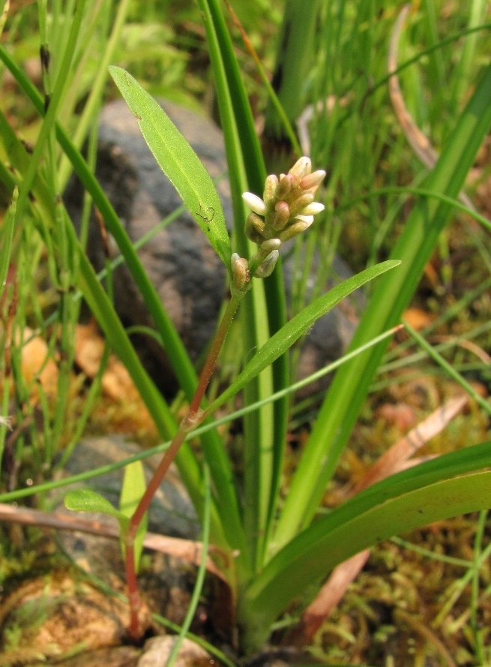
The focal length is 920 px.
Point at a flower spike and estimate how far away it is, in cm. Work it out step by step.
Position in the image: (278, 217)
Opposite edges: (236, 286), (311, 162)
Apparent span = sqrt((311 - 236)^2 + (286 - 162)^2) = 145 px
Physical span: about 1.9 cm
Distance = focal length * physical span / apparent span = 920 * 1.9 / 145 = 12.1 cm
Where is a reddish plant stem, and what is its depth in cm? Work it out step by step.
Position in the image: (169, 455)
Opposite edges: (130, 635), (235, 290)
Apparent span = sqrt((235 - 130)^2 + (635 - 290)^2) = 361 px
Physical span: about 5.6 cm
Distance = focal length * physical span / apparent span = 920 * 5.6 / 361 = 14.3 cm
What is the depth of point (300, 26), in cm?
19.8
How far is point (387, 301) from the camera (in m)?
0.193
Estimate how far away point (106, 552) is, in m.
0.204
